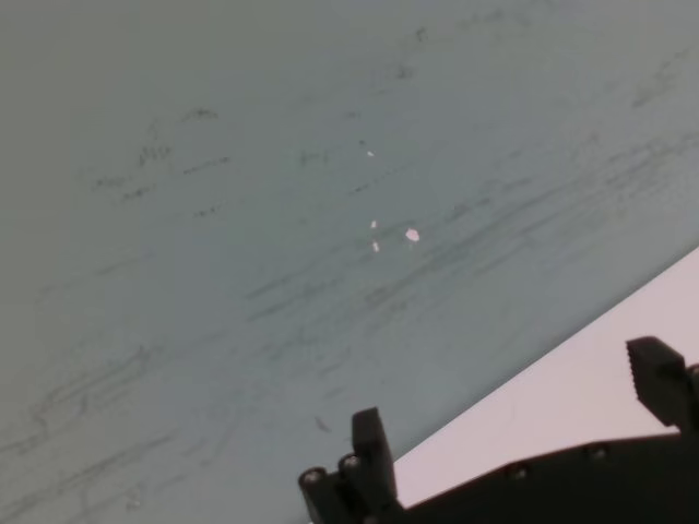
1. Tell me the distance from the viewpoint to the spot at (164, 140).
Around 34.4 cm
2. Tell me the distance from the viewpoint to the spot at (157, 192).
Around 34.6 cm
3. Tell me the distance from the viewpoint to the spot at (194, 330).
Around 36.1 cm
4. Tell me the distance from the viewpoint to the spot at (425, 211).
Around 41.6 cm
